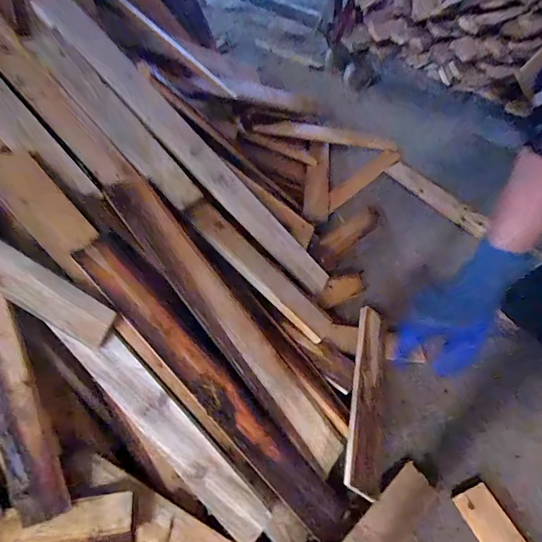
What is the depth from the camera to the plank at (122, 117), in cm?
54.9
